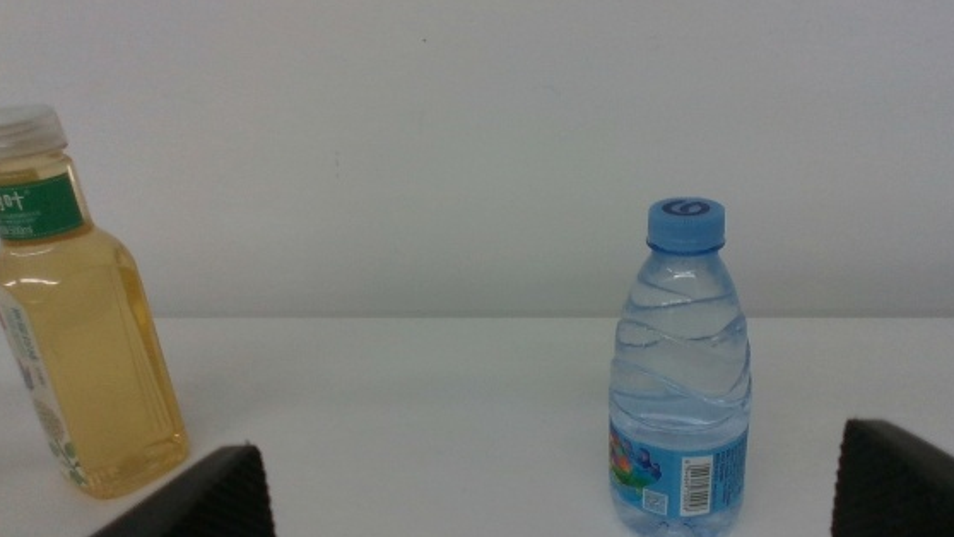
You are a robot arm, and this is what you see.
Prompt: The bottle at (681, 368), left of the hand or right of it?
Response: right

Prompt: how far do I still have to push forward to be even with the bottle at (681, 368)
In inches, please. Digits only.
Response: 8

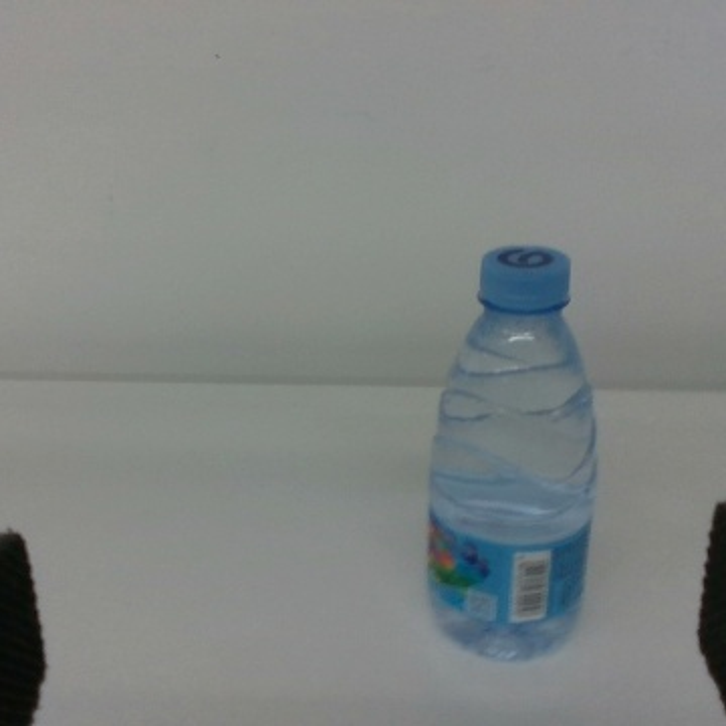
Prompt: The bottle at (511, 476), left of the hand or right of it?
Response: right

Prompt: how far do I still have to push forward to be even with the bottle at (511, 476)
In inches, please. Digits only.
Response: 8

